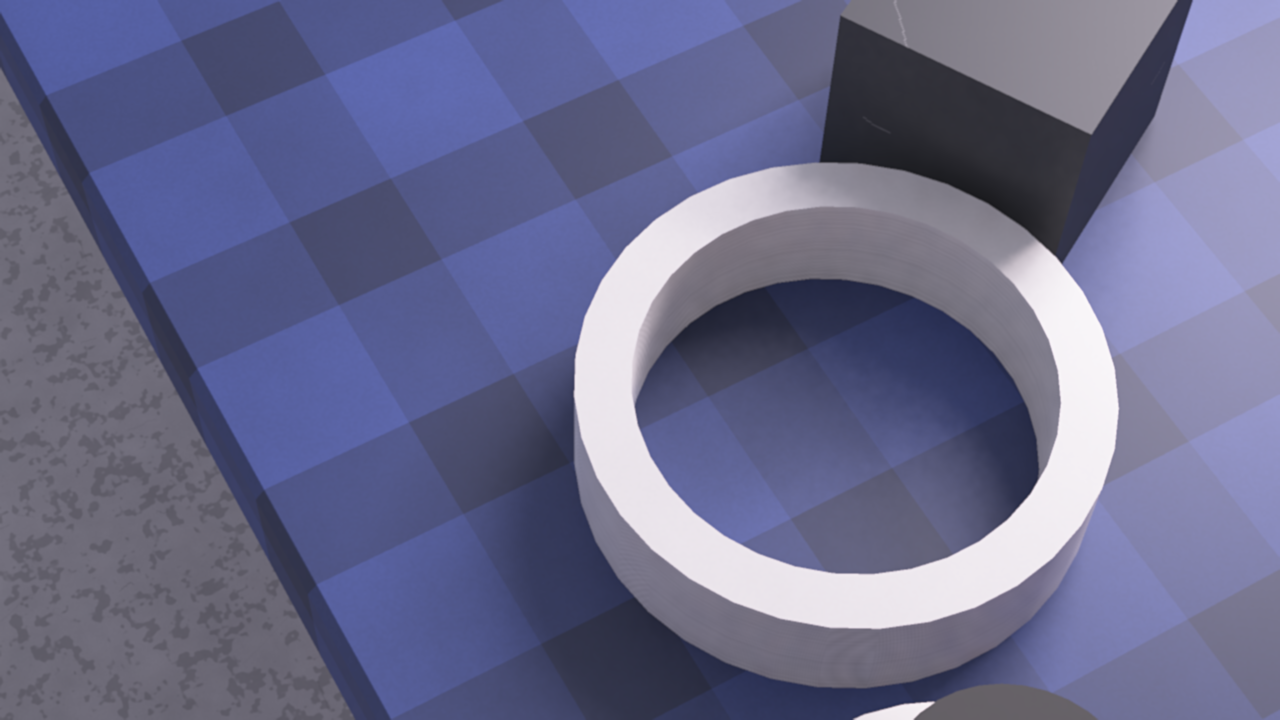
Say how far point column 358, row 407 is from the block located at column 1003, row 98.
13.1 cm
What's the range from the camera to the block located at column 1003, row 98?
43.5 cm
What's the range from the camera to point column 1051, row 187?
44.6 cm
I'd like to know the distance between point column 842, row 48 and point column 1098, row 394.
7.9 cm
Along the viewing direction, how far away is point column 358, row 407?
45.5 cm
